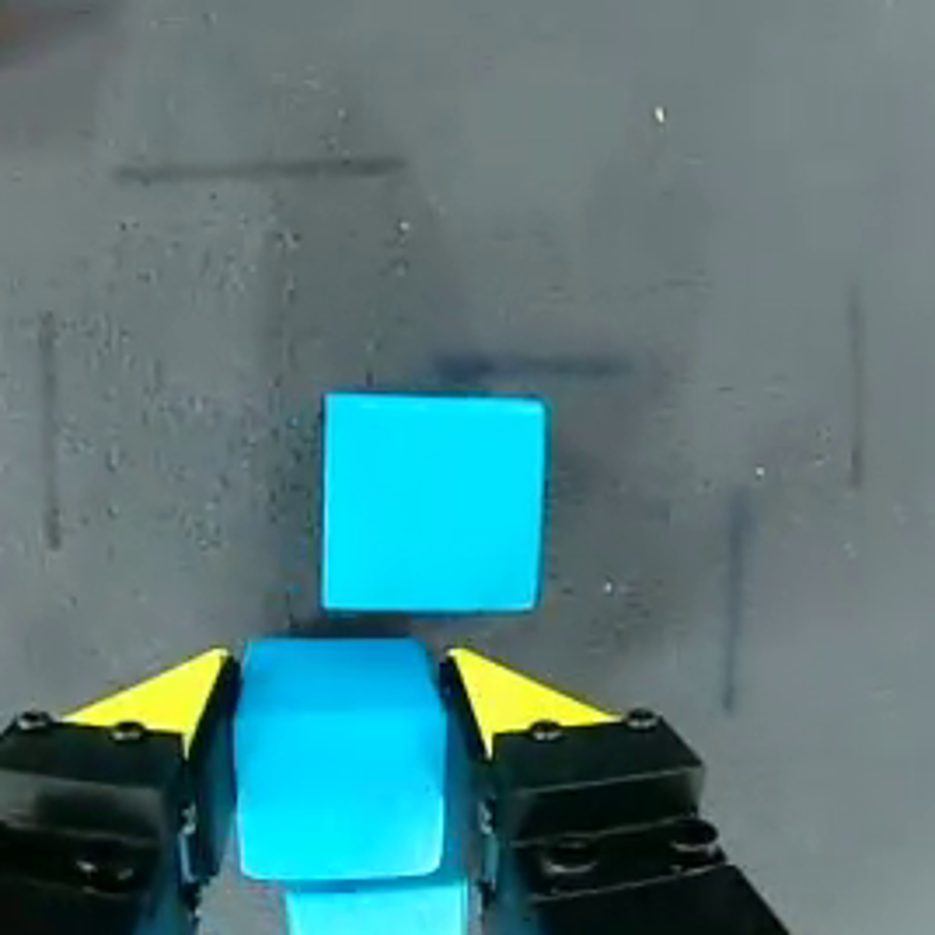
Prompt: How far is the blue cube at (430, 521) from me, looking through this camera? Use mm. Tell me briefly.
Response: The depth is 99 mm.

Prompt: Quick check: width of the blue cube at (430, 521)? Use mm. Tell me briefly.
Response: 30 mm, roughly.

